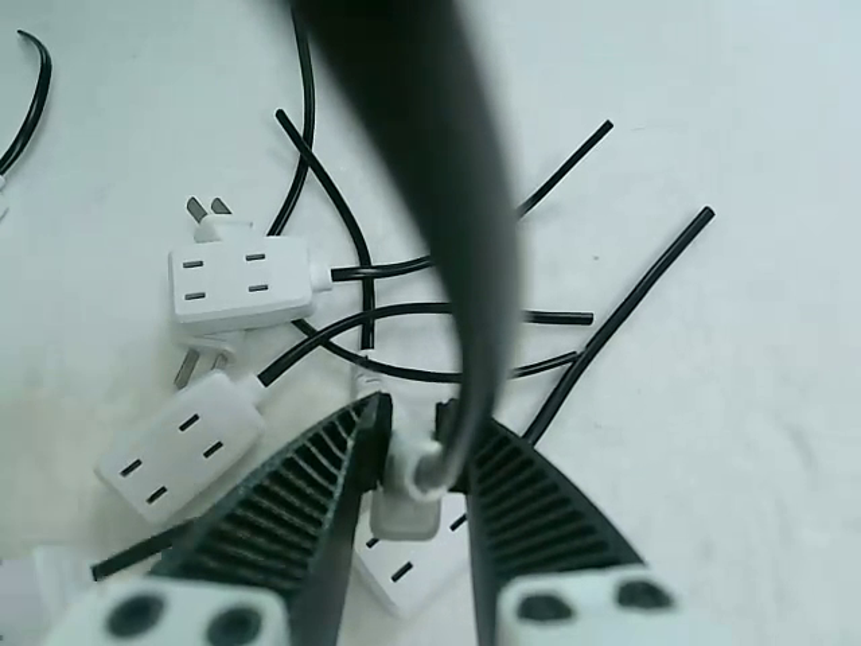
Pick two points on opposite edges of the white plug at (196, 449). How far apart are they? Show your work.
Real size ≈ 2.8 cm
Opposite edges: (162, 409), (218, 475)
Size in the image = √((218 − 162)² + (475 − 409)²) = 87 px
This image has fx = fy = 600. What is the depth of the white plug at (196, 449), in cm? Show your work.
Depth = focal length × real size ÷ size in the image = 600 × 2.8 ÷ 87 = 19.3 cm
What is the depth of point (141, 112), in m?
0.304
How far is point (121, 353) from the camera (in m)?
0.245
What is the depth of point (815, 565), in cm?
18.9
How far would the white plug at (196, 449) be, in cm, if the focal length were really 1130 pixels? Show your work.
Depth = focal length × real size ÷ size in the image = 1130 × 2.8 ÷ 87 = 36.4 cm
